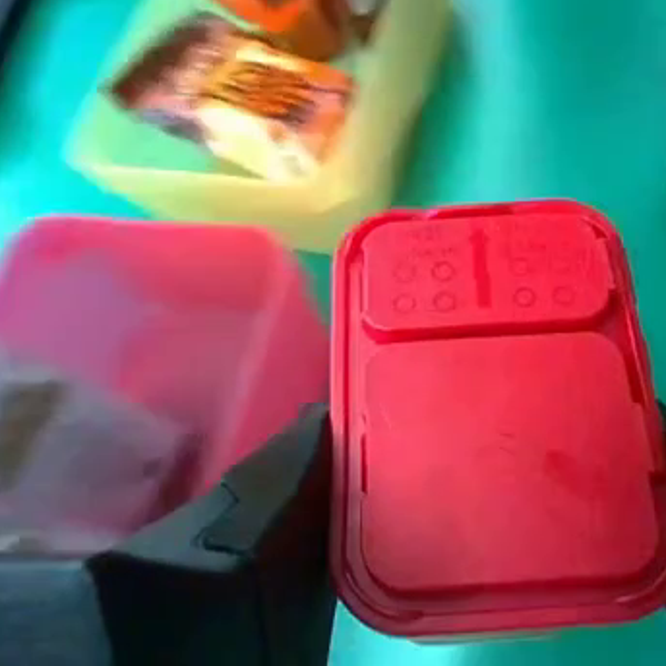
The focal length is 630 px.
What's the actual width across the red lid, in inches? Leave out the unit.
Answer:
1.8
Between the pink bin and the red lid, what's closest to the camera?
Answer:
red lid
